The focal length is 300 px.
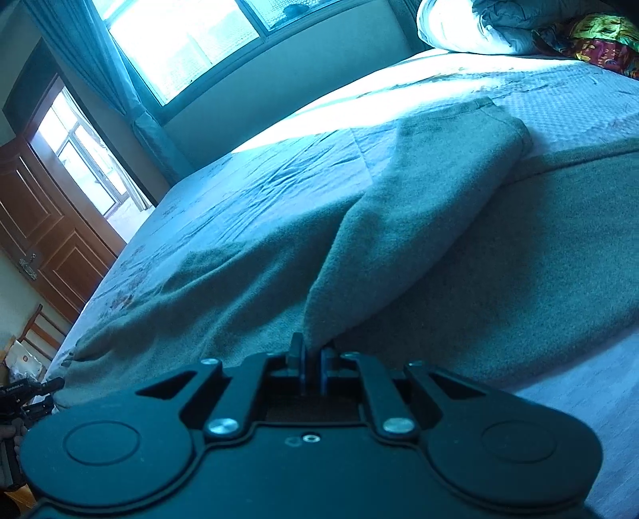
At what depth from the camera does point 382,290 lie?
13.4 cm

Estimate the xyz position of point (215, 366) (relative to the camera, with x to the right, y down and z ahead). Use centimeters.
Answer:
(-3.1, 2.9, 8.5)

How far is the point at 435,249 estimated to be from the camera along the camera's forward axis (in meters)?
0.14

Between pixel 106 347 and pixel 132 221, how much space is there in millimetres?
3978

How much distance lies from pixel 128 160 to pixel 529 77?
215.6 centimetres

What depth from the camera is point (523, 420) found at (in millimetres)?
50

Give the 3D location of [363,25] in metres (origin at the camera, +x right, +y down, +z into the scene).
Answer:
(0.273, -1.368, 1.204)

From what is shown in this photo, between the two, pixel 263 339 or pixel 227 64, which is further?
pixel 227 64

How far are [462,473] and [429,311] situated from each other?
112 mm

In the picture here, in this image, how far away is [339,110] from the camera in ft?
2.21

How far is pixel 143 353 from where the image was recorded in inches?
11.19

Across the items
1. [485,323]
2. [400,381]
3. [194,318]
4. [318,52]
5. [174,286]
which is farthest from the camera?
[318,52]

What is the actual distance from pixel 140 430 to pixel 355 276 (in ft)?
0.35

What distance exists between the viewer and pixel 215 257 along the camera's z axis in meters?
0.33

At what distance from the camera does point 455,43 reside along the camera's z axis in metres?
0.60

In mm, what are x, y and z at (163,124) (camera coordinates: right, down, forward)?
(-942, -931, 1531)

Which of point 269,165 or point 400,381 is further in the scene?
point 269,165

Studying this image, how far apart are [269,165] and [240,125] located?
1.19 meters

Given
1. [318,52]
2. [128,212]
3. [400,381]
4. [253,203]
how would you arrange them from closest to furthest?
1. [400,381]
2. [253,203]
3. [318,52]
4. [128,212]

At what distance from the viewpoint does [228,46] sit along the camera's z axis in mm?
1412

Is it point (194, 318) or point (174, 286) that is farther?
point (174, 286)

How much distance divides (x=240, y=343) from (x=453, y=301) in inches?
5.30

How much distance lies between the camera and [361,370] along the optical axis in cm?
8.7
